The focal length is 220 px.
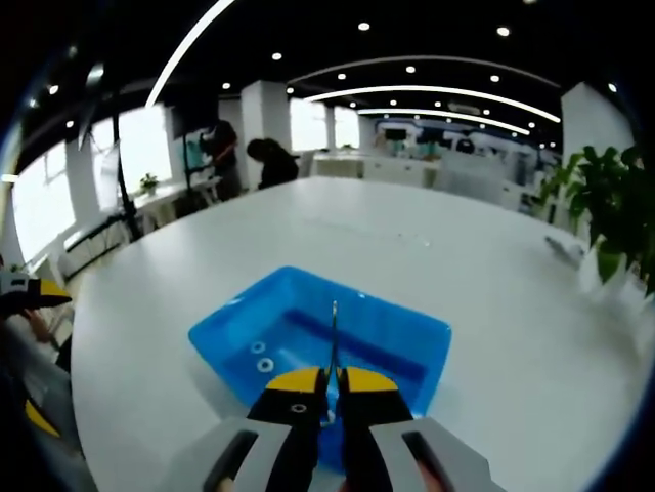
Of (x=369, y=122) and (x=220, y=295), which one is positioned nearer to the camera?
(x=220, y=295)

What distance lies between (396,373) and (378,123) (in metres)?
6.165

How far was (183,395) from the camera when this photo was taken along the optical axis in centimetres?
13.6

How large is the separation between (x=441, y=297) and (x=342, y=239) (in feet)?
0.698

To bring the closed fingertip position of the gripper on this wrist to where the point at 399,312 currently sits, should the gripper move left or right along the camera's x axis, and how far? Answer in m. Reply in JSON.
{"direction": "right", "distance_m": 0.049}

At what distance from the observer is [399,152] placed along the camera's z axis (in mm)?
4481

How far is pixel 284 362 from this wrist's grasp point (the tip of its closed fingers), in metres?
0.073

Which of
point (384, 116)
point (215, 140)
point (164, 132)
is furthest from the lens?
point (384, 116)

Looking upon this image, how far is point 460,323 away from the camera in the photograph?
0.205 meters

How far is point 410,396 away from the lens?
14.0 cm

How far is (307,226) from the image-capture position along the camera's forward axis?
1.535 feet

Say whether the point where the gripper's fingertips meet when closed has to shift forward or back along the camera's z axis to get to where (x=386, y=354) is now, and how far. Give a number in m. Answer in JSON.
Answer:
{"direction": "forward", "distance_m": 0.049}

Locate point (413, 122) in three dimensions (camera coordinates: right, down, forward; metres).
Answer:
(2.089, -3.476, 4.333)

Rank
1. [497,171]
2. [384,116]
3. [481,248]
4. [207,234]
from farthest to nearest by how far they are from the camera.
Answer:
[384,116] > [497,171] > [207,234] > [481,248]

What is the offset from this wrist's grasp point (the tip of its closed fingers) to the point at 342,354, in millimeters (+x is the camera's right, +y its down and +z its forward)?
(7, 21, 57)

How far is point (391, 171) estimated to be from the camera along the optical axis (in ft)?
7.680

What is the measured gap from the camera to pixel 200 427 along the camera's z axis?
4.42 inches

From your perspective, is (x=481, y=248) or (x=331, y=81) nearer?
(x=481, y=248)

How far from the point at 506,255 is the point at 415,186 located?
217.7cm

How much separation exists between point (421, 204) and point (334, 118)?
555.8cm

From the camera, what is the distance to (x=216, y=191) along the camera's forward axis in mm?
2037

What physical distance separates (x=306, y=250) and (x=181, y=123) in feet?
6.195

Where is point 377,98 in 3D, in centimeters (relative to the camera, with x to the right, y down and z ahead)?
(122.0, -423.8, 441.1)

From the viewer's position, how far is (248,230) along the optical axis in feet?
1.538

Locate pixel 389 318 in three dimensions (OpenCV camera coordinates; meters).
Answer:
(0.047, 0.045, 0.164)

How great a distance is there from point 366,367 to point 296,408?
0.120 m
